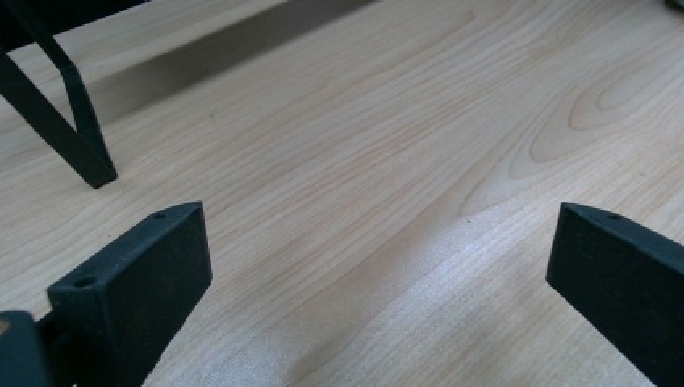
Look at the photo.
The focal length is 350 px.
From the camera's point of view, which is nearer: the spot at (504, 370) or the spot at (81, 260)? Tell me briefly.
The spot at (504, 370) is nearer.

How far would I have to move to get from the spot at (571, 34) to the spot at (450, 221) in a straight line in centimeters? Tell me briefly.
Estimated: 14.0cm.

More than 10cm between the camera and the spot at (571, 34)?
yep

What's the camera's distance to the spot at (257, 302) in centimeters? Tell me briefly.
Looks like 10.9cm.

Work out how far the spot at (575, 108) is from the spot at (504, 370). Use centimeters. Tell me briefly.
Best guess: 11.4cm.

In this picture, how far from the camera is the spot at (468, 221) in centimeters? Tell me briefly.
That's 11.7cm.

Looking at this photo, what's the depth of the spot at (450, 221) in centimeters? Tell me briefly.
Estimated at 11.8cm.

